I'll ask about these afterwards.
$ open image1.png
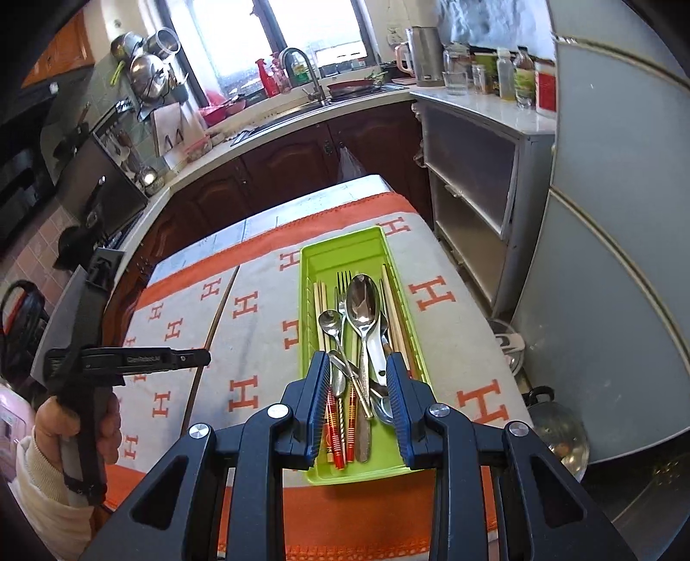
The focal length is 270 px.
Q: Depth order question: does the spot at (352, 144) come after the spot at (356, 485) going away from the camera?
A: yes
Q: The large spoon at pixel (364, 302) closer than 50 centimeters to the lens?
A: yes
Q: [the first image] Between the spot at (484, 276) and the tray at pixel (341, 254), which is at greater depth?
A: the spot at (484, 276)
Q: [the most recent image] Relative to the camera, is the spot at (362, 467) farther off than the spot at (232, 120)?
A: no
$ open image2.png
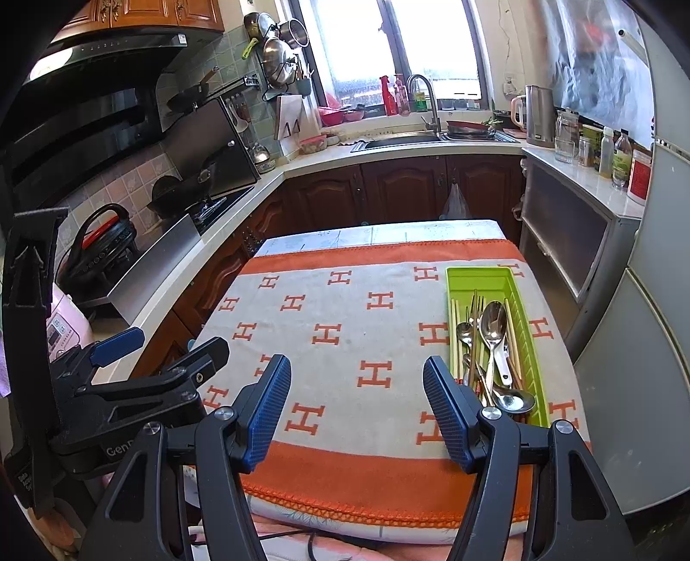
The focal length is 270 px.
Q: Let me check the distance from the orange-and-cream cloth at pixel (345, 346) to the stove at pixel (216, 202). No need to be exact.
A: approximately 85 centimeters
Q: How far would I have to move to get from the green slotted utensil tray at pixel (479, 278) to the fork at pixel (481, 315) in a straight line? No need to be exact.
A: approximately 8 centimeters
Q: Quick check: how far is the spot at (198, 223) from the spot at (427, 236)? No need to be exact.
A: approximately 71 centimeters
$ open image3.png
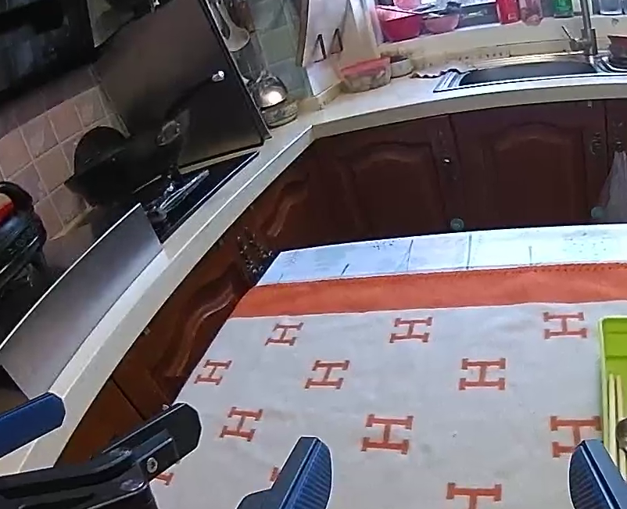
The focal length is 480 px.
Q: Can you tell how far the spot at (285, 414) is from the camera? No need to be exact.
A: approximately 50 centimeters
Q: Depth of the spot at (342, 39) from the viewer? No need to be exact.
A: approximately 147 centimeters
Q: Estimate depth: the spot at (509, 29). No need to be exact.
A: approximately 138 centimeters
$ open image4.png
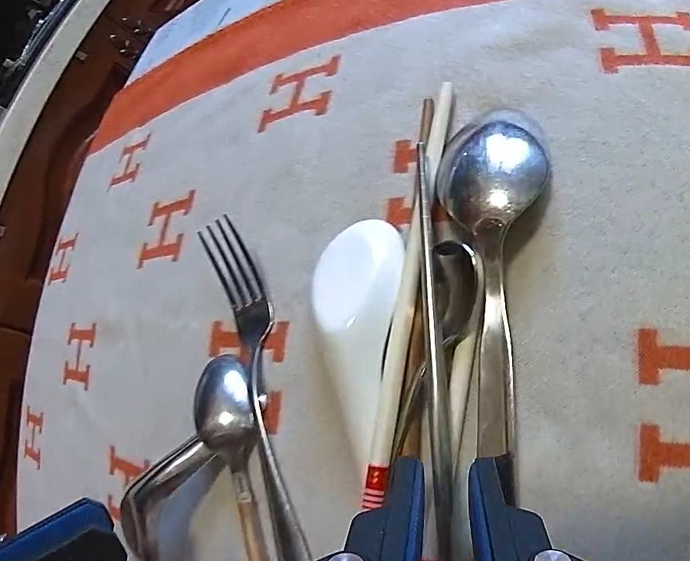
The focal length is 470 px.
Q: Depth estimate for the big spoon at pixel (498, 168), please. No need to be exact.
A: approximately 15 centimeters
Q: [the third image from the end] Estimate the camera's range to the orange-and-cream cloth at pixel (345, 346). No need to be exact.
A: approximately 41 centimeters
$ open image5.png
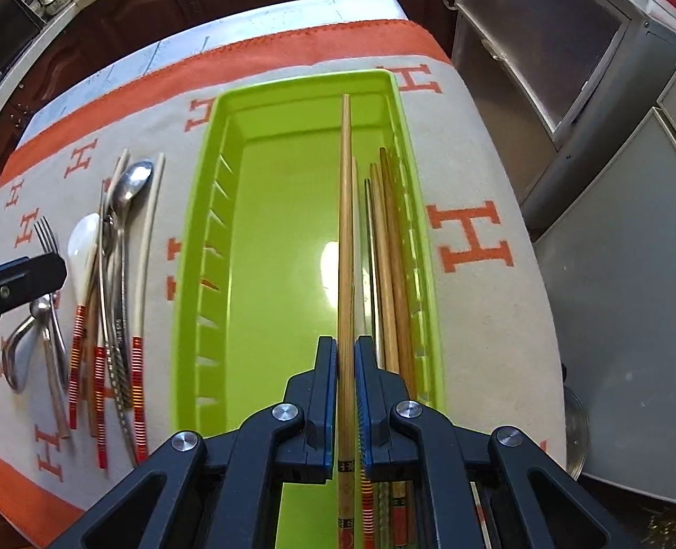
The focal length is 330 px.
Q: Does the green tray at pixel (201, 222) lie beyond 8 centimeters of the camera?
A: yes
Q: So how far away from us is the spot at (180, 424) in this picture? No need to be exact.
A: approximately 12 centimeters
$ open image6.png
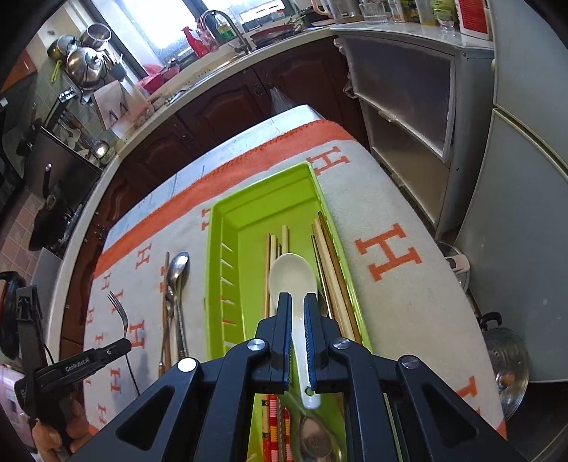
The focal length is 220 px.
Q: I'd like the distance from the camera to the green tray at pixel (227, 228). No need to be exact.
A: approximately 25 centimeters
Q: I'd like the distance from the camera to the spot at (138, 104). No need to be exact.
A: approximately 100 centimeters
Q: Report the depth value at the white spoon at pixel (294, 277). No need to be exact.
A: approximately 17 centimeters
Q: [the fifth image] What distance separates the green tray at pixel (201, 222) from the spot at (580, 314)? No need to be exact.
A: approximately 66 centimeters
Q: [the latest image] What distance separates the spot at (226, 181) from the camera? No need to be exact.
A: approximately 35 centimeters
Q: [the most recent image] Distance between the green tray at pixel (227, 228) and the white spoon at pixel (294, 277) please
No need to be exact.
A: approximately 11 centimeters
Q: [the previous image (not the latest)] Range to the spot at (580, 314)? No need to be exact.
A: approximately 51 centimeters
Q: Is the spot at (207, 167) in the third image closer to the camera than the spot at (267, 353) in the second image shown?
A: no
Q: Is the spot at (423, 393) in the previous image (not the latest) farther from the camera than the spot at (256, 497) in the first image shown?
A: yes
